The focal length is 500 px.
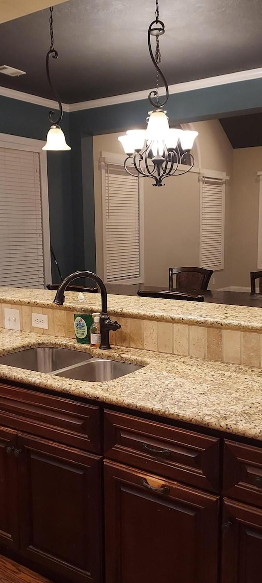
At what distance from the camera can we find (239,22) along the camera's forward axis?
11.2 feet

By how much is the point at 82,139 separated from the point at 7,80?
1183 millimetres

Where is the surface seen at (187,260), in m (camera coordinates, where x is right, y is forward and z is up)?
(0.85, 7.59, 0.48)

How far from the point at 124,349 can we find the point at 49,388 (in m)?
0.53

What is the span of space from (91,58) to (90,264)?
2.36 m

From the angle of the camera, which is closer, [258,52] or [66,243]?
[258,52]

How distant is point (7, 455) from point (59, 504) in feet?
1.00

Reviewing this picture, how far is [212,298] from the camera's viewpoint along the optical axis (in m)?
4.15

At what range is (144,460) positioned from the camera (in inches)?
63.0

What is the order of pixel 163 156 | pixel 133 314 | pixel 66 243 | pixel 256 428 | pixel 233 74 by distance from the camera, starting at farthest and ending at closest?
pixel 66 243
pixel 233 74
pixel 163 156
pixel 133 314
pixel 256 428

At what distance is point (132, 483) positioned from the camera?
1.63 m

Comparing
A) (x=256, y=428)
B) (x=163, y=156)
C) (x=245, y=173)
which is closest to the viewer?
(x=256, y=428)

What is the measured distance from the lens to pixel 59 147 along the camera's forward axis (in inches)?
146

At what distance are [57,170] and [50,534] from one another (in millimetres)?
4374

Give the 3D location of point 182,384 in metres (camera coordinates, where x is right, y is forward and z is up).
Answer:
(0.18, 1.76, -0.33)

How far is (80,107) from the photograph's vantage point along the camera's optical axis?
5582 mm

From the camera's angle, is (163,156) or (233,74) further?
(233,74)

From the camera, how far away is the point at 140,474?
1610mm

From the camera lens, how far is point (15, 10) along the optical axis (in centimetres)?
244

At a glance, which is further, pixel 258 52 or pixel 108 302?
pixel 258 52

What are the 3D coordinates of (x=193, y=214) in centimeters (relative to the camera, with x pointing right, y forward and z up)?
(94, 759, 117)

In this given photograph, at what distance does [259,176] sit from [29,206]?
4.62m

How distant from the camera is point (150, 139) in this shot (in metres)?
3.30
